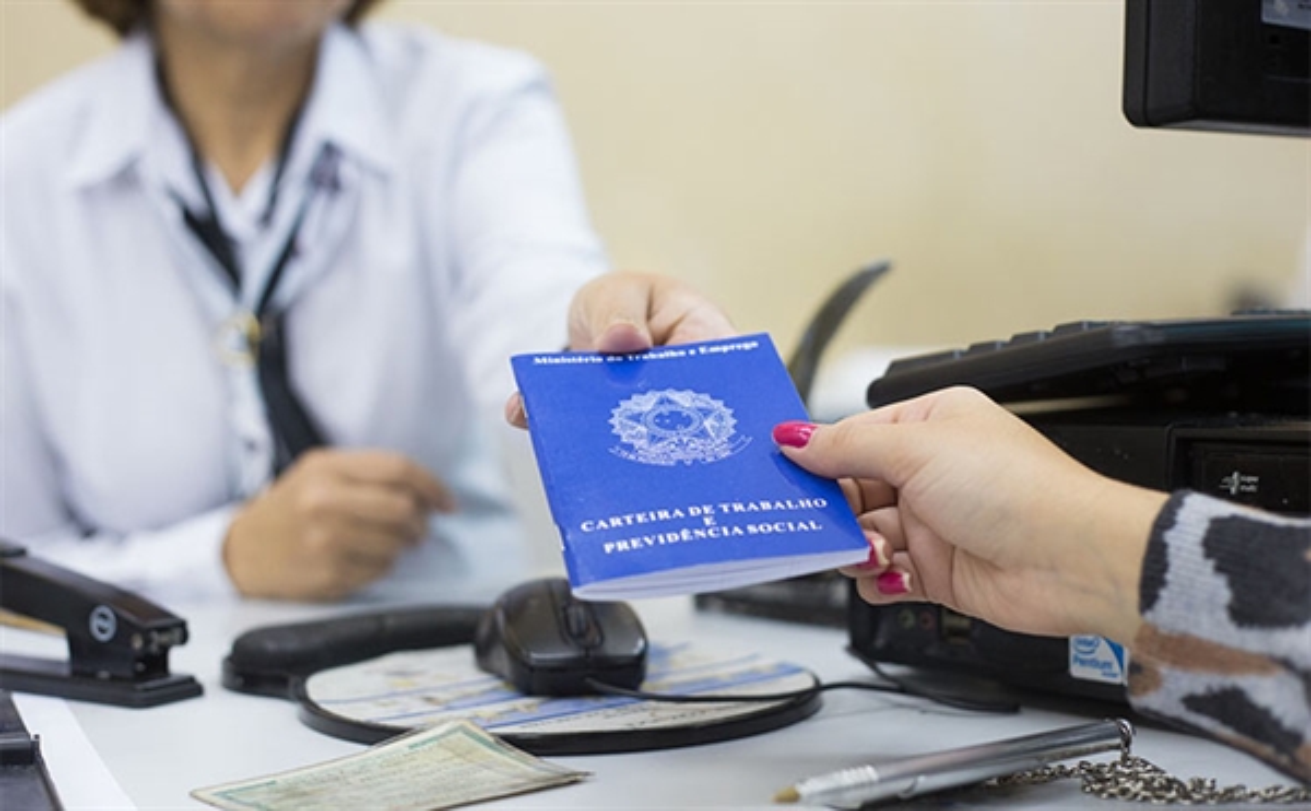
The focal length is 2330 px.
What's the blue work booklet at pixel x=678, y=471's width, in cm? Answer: Roughly 9.8 cm.
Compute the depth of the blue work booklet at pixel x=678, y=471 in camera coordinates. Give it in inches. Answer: I'd say 31.1 in.
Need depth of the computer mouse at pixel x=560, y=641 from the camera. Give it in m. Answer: The camera is 0.889 m from the computer mouse at pixel x=560, y=641.
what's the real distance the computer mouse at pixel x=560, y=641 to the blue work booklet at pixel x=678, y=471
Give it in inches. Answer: Roughly 5.0 in.
